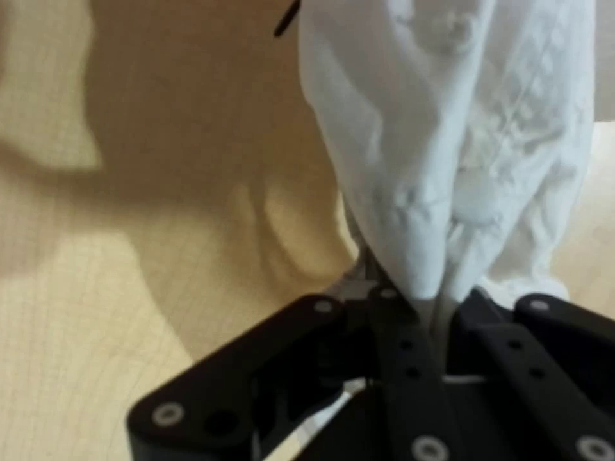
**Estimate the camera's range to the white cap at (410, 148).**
120 millimetres.

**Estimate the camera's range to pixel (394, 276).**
128 millimetres.

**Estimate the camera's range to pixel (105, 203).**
281 millimetres.

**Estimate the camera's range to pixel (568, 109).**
129 millimetres.

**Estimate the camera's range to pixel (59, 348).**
304 millimetres.

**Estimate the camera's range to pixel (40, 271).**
289 millimetres.

